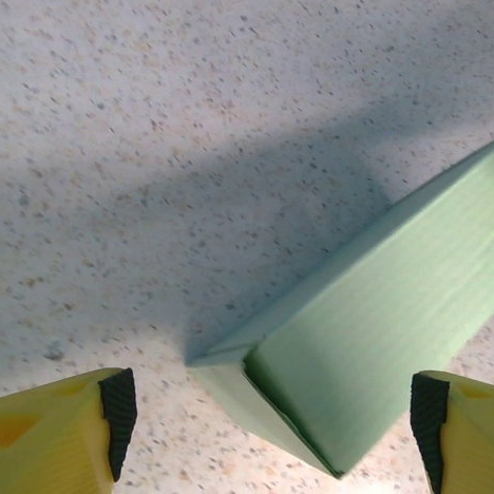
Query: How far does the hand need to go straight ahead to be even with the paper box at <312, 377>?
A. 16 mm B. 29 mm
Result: A.
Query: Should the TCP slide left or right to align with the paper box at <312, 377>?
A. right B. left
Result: A.
